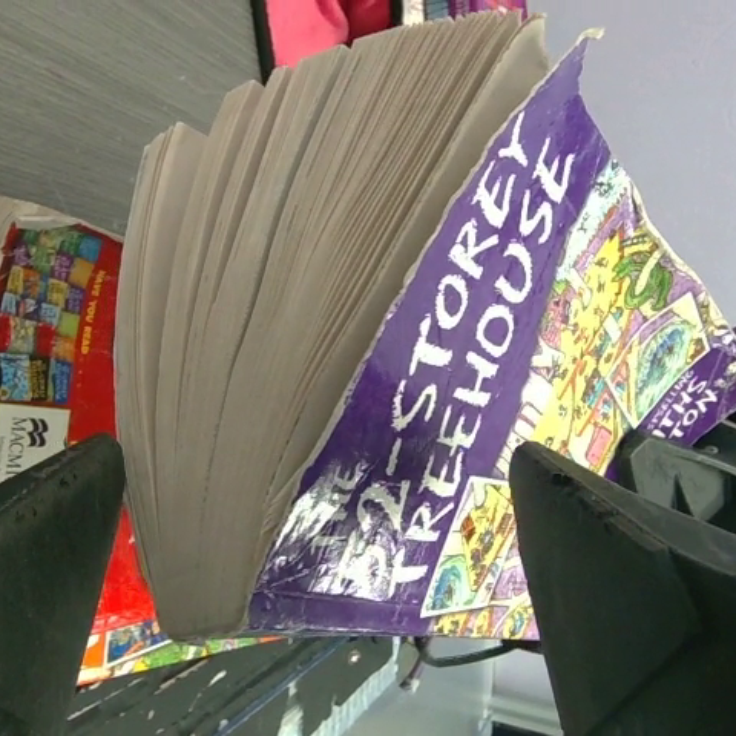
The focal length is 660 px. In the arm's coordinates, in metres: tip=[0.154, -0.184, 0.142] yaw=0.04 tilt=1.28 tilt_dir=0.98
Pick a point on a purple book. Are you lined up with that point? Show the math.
Purple book: at (557, 341)
Going straight down, the gripper lands at: (313, 451)
Error right in the image ≈ 0.045 m
Error up in the image ≈ 0.026 m
Image right, in the arm's axes = (cos(yaw), sin(yaw)) = (cos(0.04), sin(0.04)) = (0.999, 0.040)
Image up, in the arm's axes = (-sin(yaw), cos(yaw)) = (-0.040, 0.999)
Move = error right × image right + error up × image up = 0.045 × (0.999, 0.040) + 0.026 × (-0.040, 0.999) = (0.044, 0.028) m
New position = tip + move = (0.154, -0.184) + (0.044, 0.028) = (0.198, -0.156) m
Length of the move = √(0.044² + 0.028²) = 0.052 m
Lined up (within 0.02 m)? 0.052 ≥ 0.02, so no
